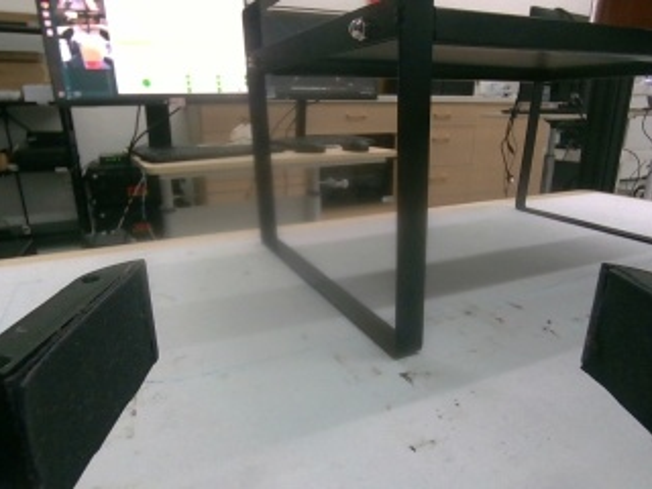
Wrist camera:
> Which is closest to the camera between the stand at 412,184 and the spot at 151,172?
The stand at 412,184, I think.
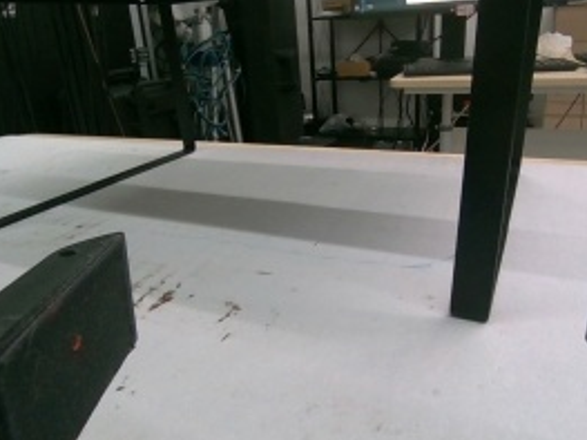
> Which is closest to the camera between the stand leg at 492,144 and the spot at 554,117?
The stand leg at 492,144, I think.
